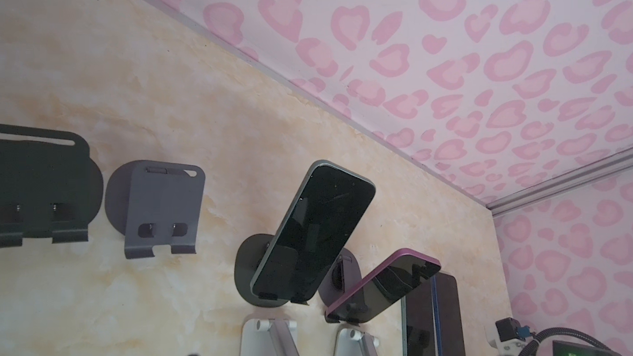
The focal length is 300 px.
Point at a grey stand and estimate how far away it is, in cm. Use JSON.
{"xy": [158, 208], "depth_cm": 27.2}
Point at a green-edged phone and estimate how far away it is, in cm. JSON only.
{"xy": [313, 235], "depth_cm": 28.1}
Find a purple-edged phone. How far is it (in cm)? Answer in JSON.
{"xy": [386, 290], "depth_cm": 35.5}
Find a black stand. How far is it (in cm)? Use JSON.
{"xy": [25, 186], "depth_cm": 21.1}
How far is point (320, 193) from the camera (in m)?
0.260
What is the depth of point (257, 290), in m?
0.290
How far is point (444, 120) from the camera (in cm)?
59.5
